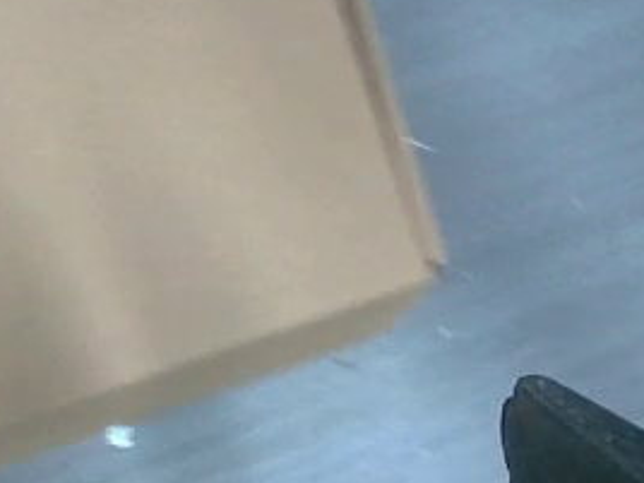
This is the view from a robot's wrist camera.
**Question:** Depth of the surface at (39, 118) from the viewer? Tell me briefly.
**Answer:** From the viewpoint of this photo, the surface at (39, 118) is 25.0 cm away.

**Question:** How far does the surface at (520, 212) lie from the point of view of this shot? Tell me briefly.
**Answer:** The surface at (520, 212) appears at a camera distance of 36.7 cm.

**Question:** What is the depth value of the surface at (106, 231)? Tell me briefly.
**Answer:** The camera sees the surface at (106, 231) at a depth of 25.2 cm.

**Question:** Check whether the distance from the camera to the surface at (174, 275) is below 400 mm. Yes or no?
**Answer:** yes

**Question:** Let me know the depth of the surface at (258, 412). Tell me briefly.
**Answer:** The depth of the surface at (258, 412) is 32.4 cm.

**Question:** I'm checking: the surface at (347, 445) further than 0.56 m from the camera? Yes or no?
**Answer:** no

